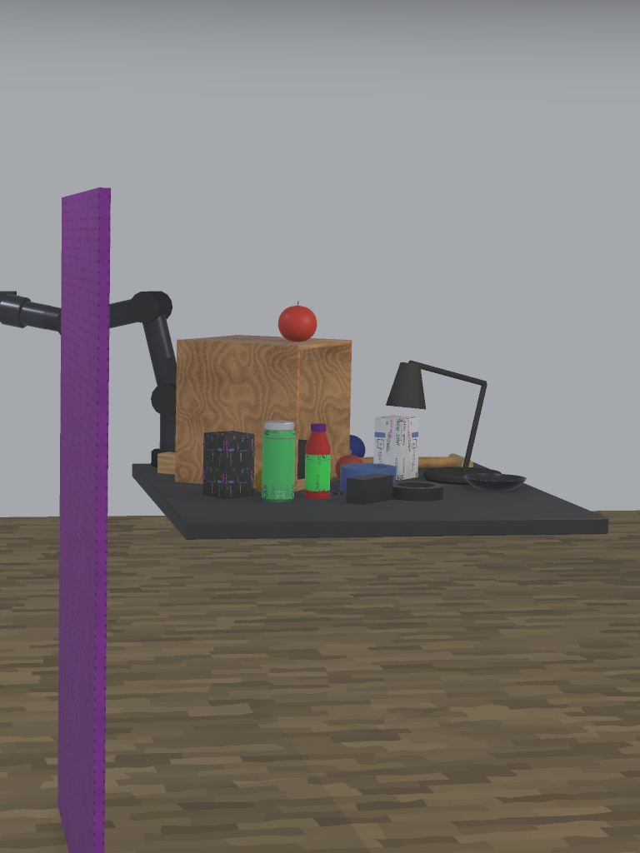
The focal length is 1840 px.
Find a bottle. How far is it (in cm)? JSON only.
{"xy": [317, 463], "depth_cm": 353.6}
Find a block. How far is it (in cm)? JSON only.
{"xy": [369, 489], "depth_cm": 348.9}
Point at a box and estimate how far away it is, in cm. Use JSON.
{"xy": [228, 464], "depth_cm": 351.6}
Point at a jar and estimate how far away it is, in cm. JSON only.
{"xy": [278, 461], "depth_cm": 347.4}
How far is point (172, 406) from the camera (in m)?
3.956
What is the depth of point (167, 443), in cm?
397.9
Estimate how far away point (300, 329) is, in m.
3.704
